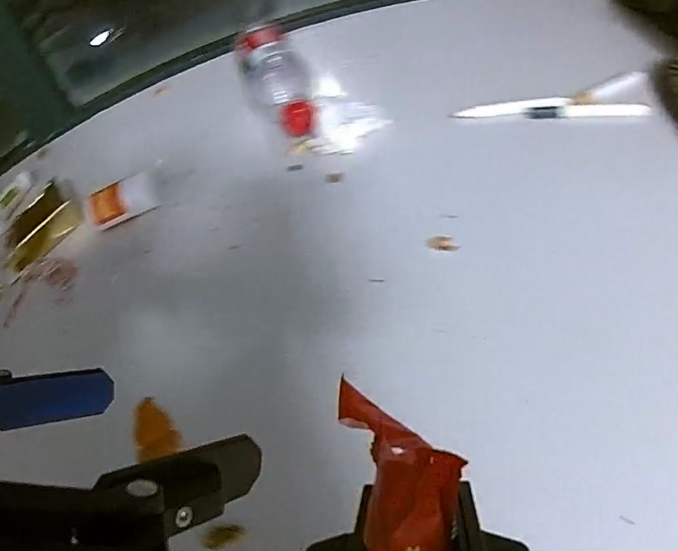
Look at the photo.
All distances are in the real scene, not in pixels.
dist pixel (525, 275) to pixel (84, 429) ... 354 mm
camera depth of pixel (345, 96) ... 521 mm
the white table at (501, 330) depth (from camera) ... 318 mm
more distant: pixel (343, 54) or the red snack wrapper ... pixel (343, 54)
